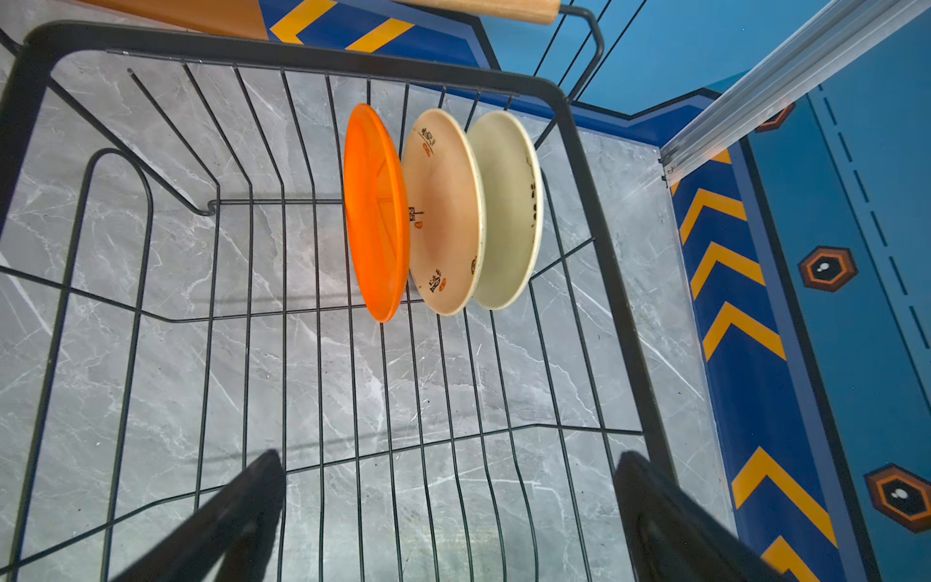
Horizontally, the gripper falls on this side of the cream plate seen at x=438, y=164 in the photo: right
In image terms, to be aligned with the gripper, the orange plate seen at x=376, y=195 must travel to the right.
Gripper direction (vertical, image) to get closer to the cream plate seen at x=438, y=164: up.
